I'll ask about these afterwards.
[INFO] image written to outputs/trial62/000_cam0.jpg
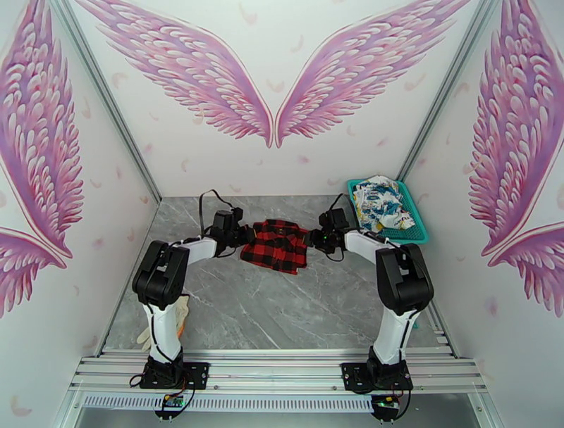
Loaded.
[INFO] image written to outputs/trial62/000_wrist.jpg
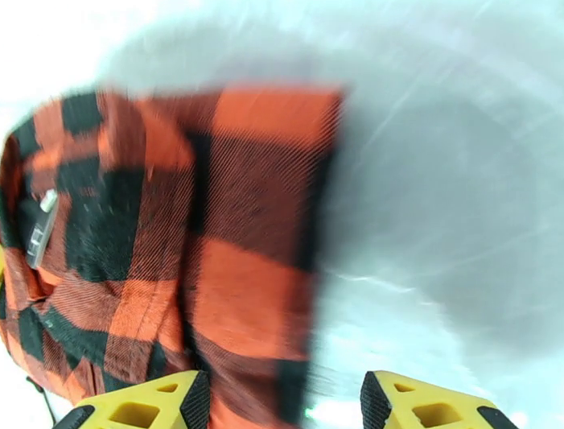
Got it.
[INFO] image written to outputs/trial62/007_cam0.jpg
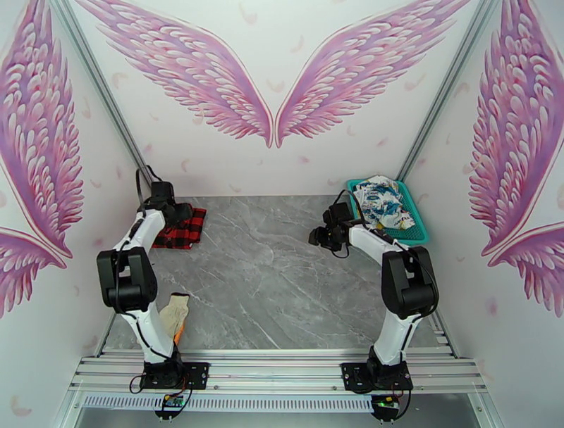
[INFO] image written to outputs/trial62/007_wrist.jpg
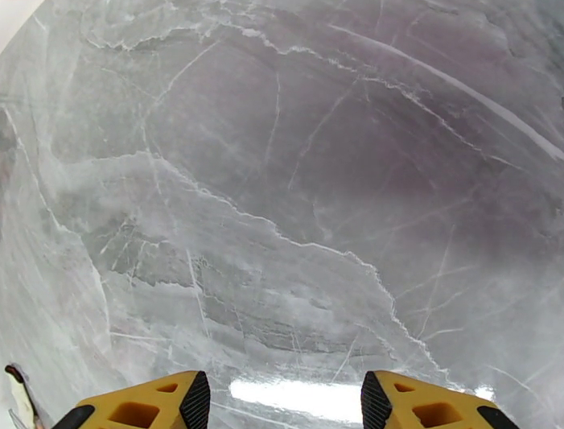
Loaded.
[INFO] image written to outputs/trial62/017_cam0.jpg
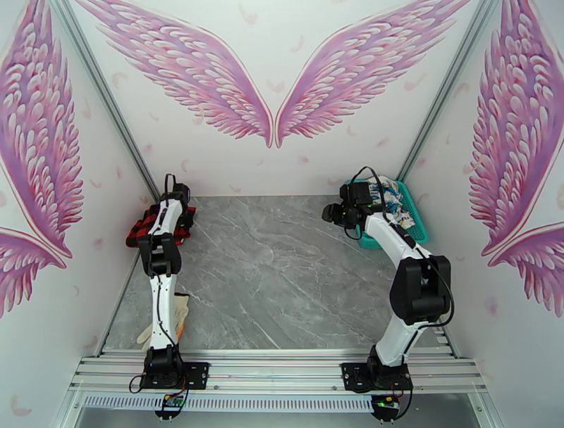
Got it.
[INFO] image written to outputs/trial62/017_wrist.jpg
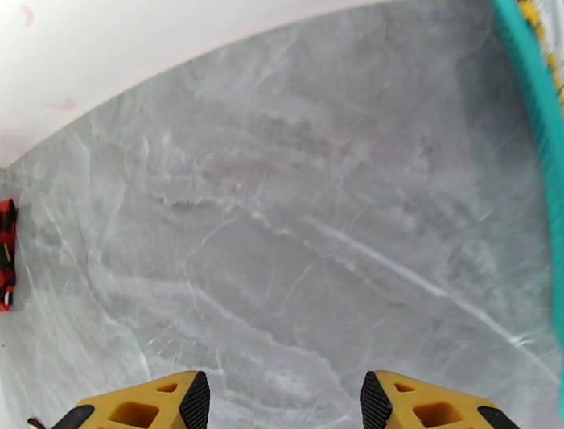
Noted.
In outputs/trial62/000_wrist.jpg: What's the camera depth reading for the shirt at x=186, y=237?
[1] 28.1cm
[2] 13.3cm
2
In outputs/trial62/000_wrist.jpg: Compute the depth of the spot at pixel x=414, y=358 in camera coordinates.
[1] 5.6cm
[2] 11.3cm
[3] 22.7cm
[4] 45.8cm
2
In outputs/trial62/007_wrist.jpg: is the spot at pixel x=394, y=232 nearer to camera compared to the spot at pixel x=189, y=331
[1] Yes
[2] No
1
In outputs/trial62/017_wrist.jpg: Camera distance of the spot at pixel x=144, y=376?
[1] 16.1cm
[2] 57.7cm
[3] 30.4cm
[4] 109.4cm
3
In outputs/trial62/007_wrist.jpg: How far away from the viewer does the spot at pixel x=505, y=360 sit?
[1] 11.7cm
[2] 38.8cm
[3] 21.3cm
1
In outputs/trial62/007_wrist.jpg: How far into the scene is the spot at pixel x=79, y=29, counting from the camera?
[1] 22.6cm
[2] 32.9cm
1
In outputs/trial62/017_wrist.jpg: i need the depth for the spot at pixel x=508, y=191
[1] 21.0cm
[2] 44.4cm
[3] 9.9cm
1
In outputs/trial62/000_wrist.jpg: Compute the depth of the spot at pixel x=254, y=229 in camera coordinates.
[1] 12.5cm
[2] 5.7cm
1
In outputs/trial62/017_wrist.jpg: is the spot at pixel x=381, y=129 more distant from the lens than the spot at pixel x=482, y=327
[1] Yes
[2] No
1
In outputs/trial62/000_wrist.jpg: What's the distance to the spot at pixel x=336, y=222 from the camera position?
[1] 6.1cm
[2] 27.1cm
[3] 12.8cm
3
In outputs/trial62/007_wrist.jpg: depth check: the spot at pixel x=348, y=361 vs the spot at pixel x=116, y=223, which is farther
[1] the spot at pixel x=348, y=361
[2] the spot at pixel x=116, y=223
2
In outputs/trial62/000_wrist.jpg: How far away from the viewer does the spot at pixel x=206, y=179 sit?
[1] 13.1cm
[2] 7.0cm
1
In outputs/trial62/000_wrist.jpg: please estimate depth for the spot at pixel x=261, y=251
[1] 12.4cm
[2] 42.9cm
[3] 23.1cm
1
